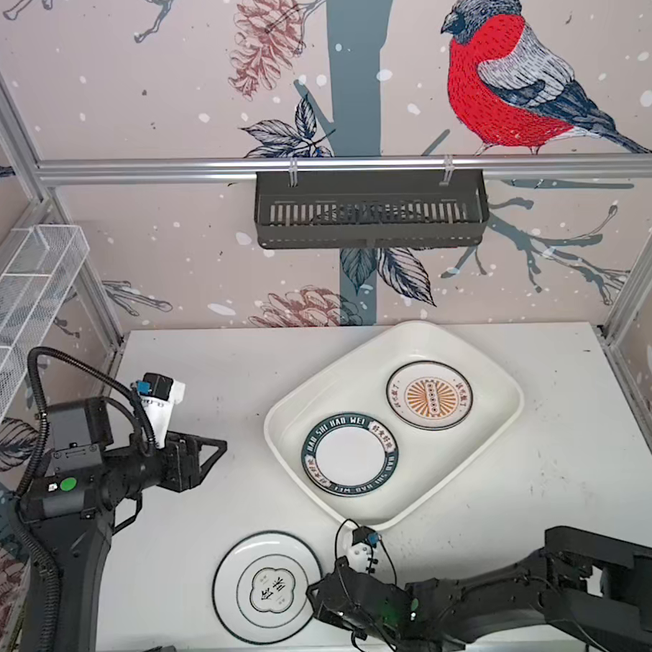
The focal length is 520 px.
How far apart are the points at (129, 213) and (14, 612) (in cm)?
75.1
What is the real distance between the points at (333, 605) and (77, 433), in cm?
36.7
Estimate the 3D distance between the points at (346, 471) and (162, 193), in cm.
64.0
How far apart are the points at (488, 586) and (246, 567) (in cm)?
46.3
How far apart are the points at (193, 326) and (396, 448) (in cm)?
59.7
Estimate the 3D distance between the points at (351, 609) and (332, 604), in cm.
2.5
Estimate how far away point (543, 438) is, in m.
1.086
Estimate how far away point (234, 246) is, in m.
1.100
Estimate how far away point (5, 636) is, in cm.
86.9
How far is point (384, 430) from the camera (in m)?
1.016
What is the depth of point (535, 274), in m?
1.169
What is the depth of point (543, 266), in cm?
114.6
